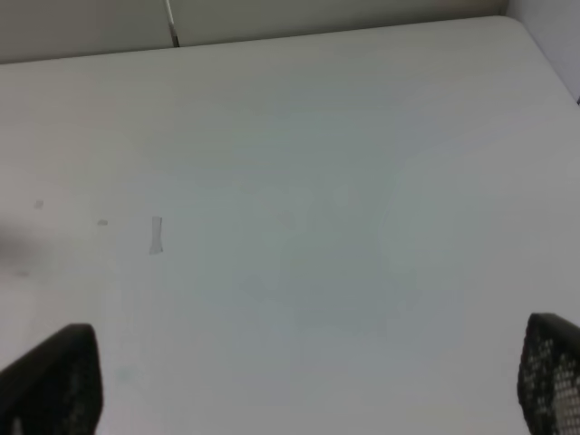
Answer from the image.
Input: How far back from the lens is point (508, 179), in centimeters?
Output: About 50.1 cm
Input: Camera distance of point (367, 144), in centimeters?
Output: About 53.7 cm
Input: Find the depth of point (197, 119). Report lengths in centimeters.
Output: About 57.0 cm
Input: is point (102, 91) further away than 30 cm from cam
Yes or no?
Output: Yes
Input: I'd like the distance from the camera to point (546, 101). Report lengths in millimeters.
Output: About 572 mm
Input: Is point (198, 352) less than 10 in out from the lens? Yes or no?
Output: No
